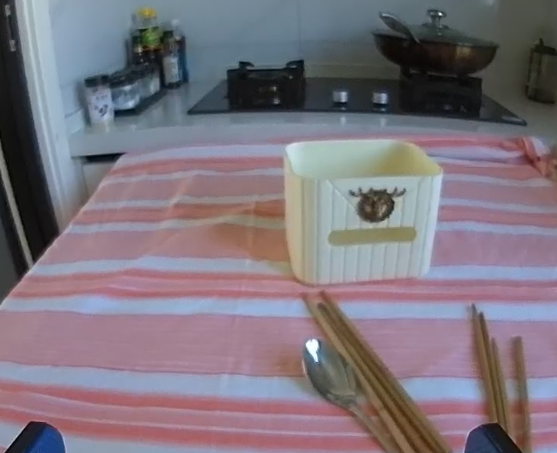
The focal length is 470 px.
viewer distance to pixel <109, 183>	82.8 cm
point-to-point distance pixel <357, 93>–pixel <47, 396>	98.7 cm
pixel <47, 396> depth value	36.6 cm
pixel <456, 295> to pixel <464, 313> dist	3.3 cm
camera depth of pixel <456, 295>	48.8 cm
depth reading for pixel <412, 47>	99.0 cm
